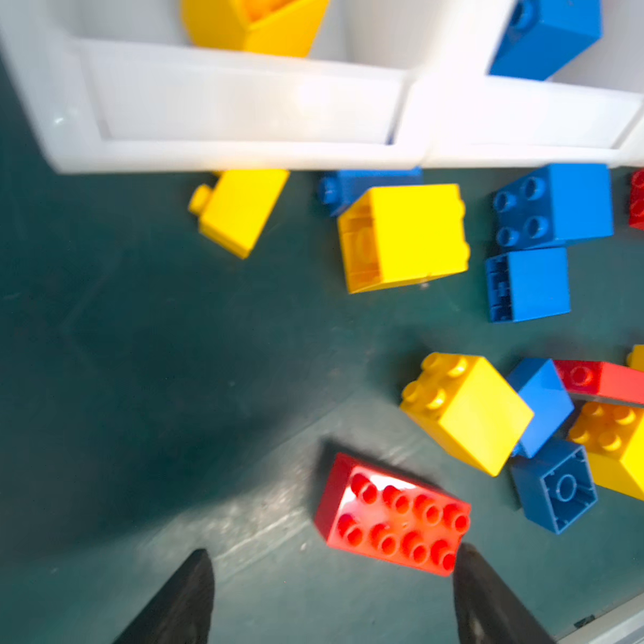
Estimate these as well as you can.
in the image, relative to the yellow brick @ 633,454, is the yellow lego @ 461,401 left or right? left
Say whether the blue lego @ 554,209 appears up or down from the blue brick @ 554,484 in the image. up
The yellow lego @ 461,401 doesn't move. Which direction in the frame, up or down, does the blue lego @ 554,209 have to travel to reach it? down
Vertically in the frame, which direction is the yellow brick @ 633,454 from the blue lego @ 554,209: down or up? down
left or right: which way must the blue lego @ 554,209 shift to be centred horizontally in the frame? left
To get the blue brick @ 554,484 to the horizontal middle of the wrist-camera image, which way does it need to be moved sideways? left
